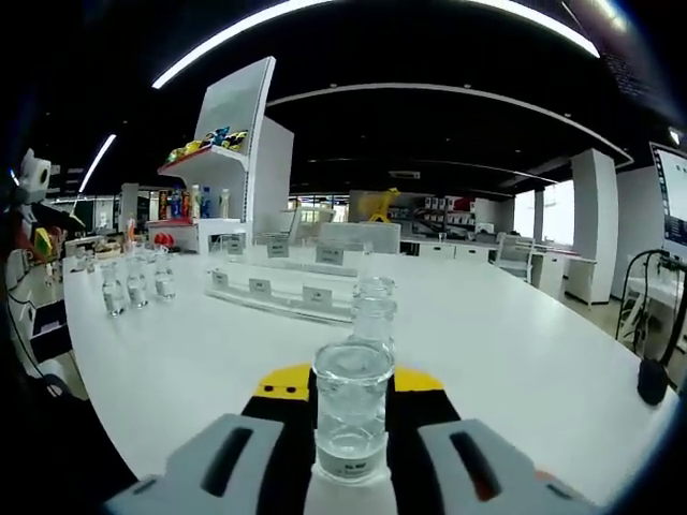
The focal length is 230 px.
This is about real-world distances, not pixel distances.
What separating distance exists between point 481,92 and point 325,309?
3106 mm

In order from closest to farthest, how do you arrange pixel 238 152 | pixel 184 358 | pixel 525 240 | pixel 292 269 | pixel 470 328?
1. pixel 184 358
2. pixel 470 328
3. pixel 292 269
4. pixel 238 152
5. pixel 525 240

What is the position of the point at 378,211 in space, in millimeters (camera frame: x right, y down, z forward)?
(318, -582, 2777)

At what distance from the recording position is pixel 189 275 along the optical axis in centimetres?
54.0

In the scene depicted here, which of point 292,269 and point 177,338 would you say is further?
point 292,269

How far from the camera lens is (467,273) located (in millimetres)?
771

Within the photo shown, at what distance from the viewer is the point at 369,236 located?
126.9cm

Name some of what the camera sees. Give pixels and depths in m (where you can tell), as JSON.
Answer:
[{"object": "clear glass reagent bottle", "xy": [351, 413]}, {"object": "white tabletop", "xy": [515, 354], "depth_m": 0.231}, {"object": "clear reagent rack", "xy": [274, 292]}]

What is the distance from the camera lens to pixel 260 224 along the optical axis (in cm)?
309.9

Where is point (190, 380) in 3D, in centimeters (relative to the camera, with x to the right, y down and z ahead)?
(-16.5, 12.4, 16.2)

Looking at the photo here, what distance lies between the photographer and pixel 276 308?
0.376 m

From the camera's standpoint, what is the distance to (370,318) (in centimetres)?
17.8

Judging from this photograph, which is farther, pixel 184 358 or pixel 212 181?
pixel 212 181

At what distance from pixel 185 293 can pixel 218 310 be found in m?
0.146

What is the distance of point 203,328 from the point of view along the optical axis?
27.1 centimetres

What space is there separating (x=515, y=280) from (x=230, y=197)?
4.861ft

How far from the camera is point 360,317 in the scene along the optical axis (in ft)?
0.601

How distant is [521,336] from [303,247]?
0.416m
